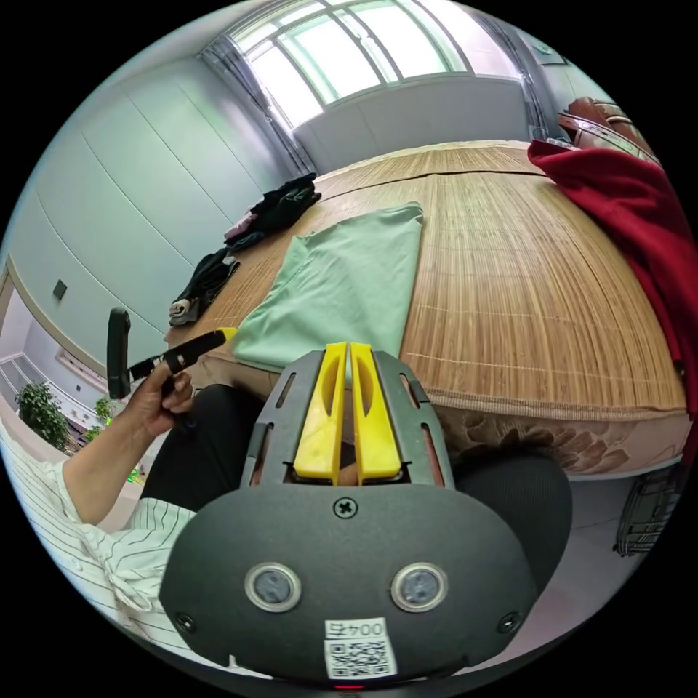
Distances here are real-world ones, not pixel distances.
Q1. If I drew a straight line from point column 224, row 362 to point column 346, row 294, how long would it be?
A1. 35.8 centimeters

Q2. At what distance from the camera does point column 445, row 203 appear?
A2. 44.4 centimeters

Q3. How much farther away does point column 224, row 319 sit than point column 459, row 333?
A3. 32.7 centimeters

